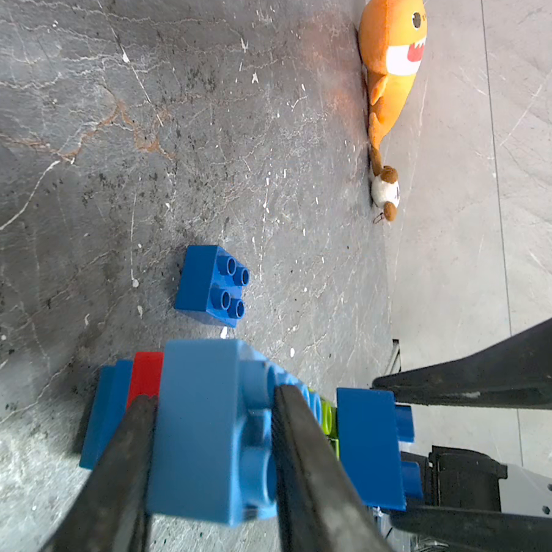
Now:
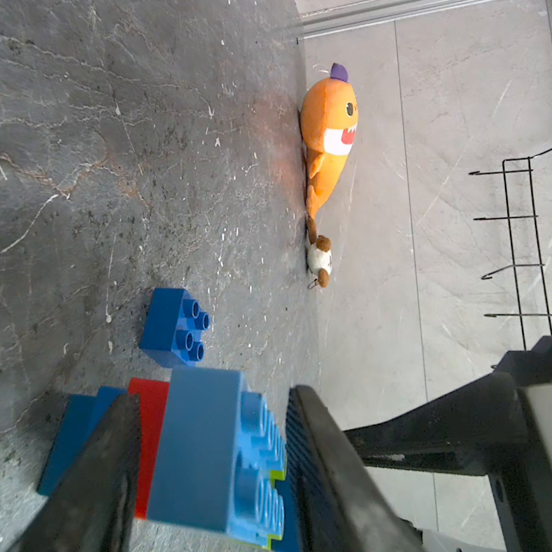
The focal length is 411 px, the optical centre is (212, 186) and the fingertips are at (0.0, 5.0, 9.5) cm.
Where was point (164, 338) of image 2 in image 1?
[197, 299]
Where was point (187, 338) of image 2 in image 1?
[223, 297]
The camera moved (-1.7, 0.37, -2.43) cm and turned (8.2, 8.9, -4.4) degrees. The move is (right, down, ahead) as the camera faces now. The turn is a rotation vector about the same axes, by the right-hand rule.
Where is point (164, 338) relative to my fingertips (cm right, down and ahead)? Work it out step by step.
Match in image 1: (197, 299)
Lens distortion: small
Without the rotation = (197, 299) rotated by (-8.2, -8.9, 4.4) degrees = (118, 364)
Shift in x = 118 − 164 = -46 px
Pixels from centre = 118 − 212 = -94 px
Depth = (focal length × move right − pixels from centre × move ahead) / shift = (411 × (-1.7) − (-94) × (-2.43)) / (-46) = (-698.7 − 228.42) / (-46) = -927.12 / (-46) = 20.2 cm
Right of the camera ≈ -2.4 cm
Down from the camera ≈ 7.0 cm
From the fingertips = (right, down, depth) − fingertips = (-2.4, 7.0, 20.2) − (0.0, 5.0, 9.5) = (-2.4, 2.0, 10.7) cm
Would the fingertips close on that exact spot? no
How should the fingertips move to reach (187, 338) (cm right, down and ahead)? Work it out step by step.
Match in image 1: (223, 297)
Lens distortion: small
Without the rotation = (223, 297) rotated by (-8.2, -8.9, 4.4) degrees = (146, 363)
Shift in x = 146 − 187 = -41 px
Pixels from centre = 146 − 212 = -66 px
Depth = (focal length × move right − pixels from centre × move ahead) / shift = (411 × (-1.7) − (-66) × (-2.43)) / (-41) = (-698.7 − 160.38) / (-41) = -859.08 / (-41) = 21.0 cm
Right of the camera ≈ -1.3 cm
Down from the camera ≈ 7.3 cm
From the fingertips = (right, down, depth) − fingertips = (-1.3, 7.3, 21.0) − (0.0, 5.0, 9.5) = (-1.3, 2.3, 11.5) cm
Would the fingertips close on that exact spot? no
